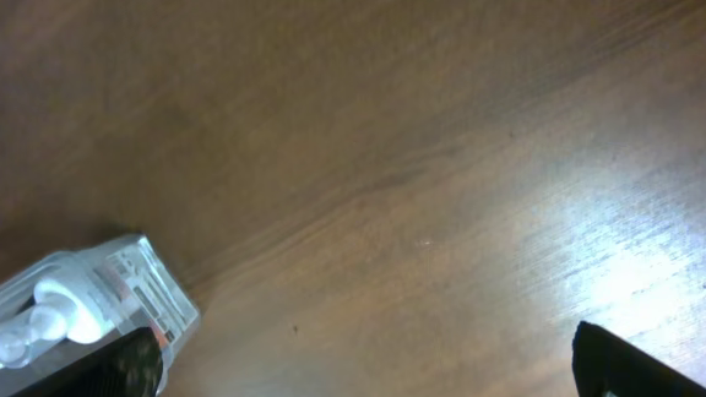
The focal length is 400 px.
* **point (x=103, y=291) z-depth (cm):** 30.8
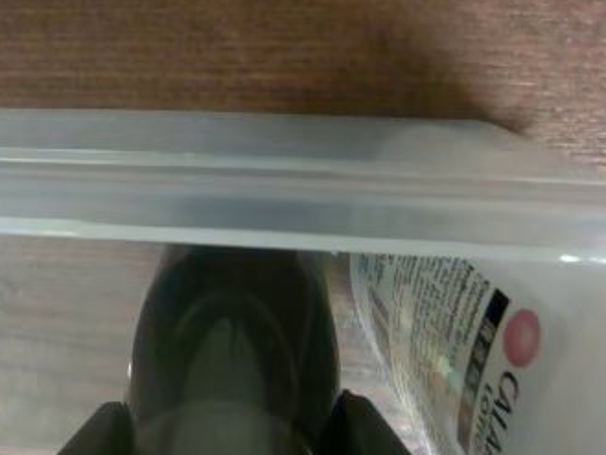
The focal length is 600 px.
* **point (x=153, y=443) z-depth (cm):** 7.9
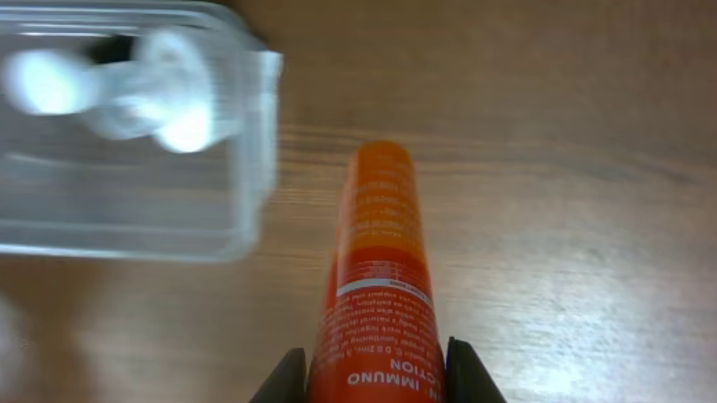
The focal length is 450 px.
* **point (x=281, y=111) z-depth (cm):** 32.0
